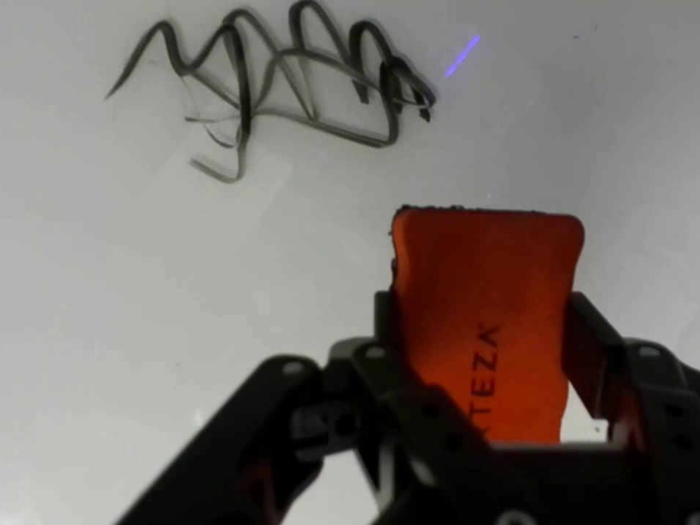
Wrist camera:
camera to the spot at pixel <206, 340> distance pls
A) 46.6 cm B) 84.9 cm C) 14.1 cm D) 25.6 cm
D) 25.6 cm

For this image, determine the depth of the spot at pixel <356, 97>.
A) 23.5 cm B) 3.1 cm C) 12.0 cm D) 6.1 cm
A) 23.5 cm

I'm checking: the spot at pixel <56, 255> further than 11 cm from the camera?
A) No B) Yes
B) Yes

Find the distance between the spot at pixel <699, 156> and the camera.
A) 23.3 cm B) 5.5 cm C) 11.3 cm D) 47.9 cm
A) 23.3 cm

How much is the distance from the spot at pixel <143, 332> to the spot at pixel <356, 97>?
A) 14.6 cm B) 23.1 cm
A) 14.6 cm

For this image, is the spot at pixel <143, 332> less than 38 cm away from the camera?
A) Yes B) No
A) Yes

